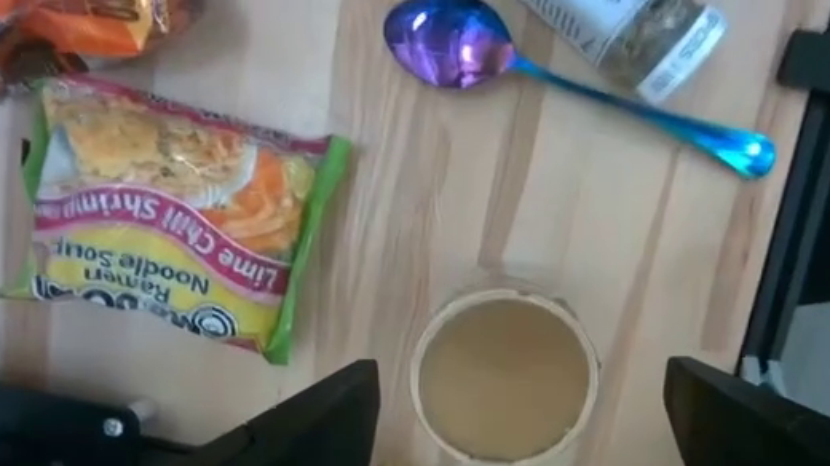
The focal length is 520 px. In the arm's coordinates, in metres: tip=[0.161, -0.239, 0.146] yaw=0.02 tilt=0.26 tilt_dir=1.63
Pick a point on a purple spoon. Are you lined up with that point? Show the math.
Purple spoon: pixel (447, 39)
Spot straight below the gripper: (519, 340)
Offset right in the image ~ -0.028 m
Offset up in the image ~ 0.126 m
Image right, in the arm's axes = (cos(yaw), sin(yaw)) = (cos(0.02), sin(0.02)) = (1.000, 0.020)
Image up, in the arm's axes = (-sin(yaw), cos(yaw)) = (-0.020, 1.000)
Move = offset right * image right + offset up * image up = -0.028 * (1.000, 0.020) + 0.126 * (-0.020, 1.000) = (-0.031, 0.125) m
New position = tip + move = (0.161, -0.239) + (-0.031, 0.125) = (0.130, -0.114) m
Distance to move = sqrt((-0.031)**2 + 0.125**2) = 0.129 m
Lined up (within 0.02 m)? 0.129 >= 0.02, so no
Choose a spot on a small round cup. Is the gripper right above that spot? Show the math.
Small round cup: pixel (501, 379)
Spot straight below the gripper: (519, 340)
Offset right in the image ~ -0.005 m
Offset up in the image ~ -0.012 m
Image right, in the arm's axes = (cos(yaw), sin(yaw)) = (cos(0.02), sin(0.02)) = (1.000, 0.020)
Image up, in the arm's axes = (-sin(yaw), cos(yaw)) = (-0.020, 1.000)
Move = offset right * image right + offset up * image up = -0.005 * (1.000, 0.020) + (-0.012) * (-0.020, 1.000) = (-0.005, -0.012) m
New position = tip + move = (0.161, -0.239) + (-0.005, -0.012) = (0.156, -0.251) m
Distance to move = sqrt((-0.005)**2 + (-0.012)**2) = 0.013 m
Lined up (within 0.02 m)? 0.013 < 0.02, so yes
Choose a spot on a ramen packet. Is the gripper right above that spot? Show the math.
Ramen packet: pixel (173, 216)
Spot straight below the gripper: (519, 340)
Offset right in the image ~ -0.147 m
Offset up in the image ~ 0.043 m
Image right, in the arm's axes = (cos(yaw), sin(yaw)) = (cos(0.02), sin(0.02)) = (1.000, 0.020)
Image up, in the arm's axes = (-sin(yaw), cos(yaw)) = (-0.020, 1.000)
Move = offset right * image right + offset up * image up = -0.147 * (1.000, 0.020) + 0.043 * (-0.020, 1.000) = (-0.148, 0.040) m
New position = tip + move = (0.161, -0.239) + (-0.148, 0.040) = (0.013, -0.199) m
Distance to move = sqrt((-0.148)**2 + 0.040**2) = 0.153 m
Lined up (within 0.02 m)? 0.153 >= 0.02, so no
